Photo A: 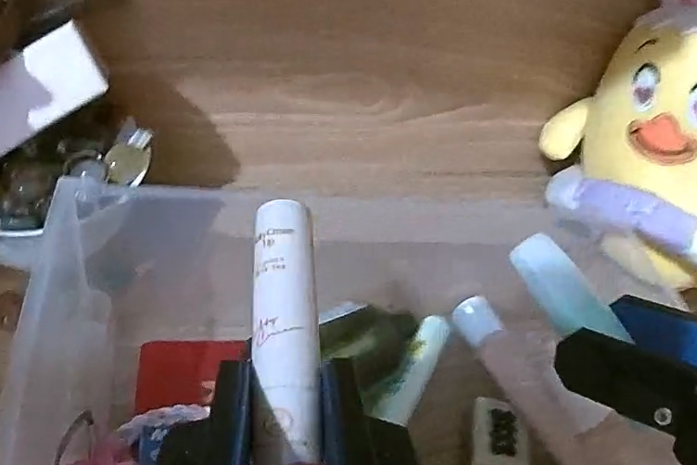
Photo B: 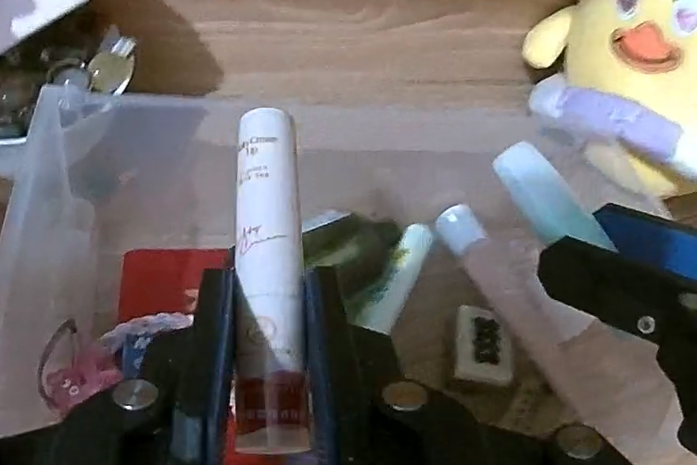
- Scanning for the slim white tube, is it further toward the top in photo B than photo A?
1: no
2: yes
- 2
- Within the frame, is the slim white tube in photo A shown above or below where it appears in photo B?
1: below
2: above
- 1
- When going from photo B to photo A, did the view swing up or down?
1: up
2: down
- 1
